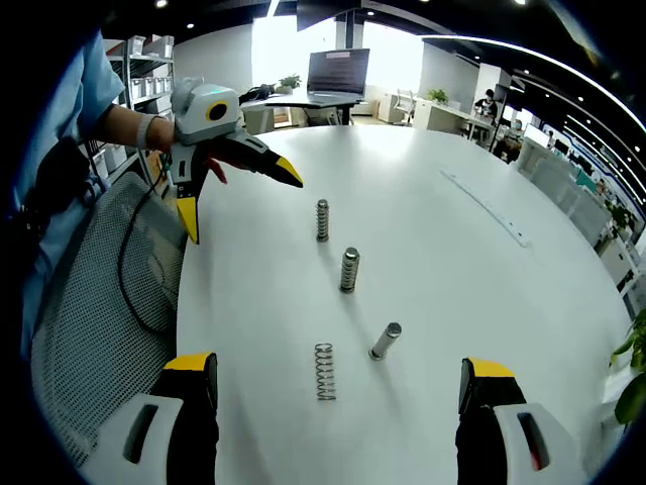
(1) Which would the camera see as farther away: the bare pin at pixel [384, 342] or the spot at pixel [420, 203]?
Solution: the spot at pixel [420, 203]
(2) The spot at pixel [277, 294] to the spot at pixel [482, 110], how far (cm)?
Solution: 431.2 centimeters
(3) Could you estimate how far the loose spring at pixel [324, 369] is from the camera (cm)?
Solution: 17.4 centimeters
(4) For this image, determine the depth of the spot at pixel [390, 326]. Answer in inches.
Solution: 5.7 inches
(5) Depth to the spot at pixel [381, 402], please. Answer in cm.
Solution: 15.3 centimeters
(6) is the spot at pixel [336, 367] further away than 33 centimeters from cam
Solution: no
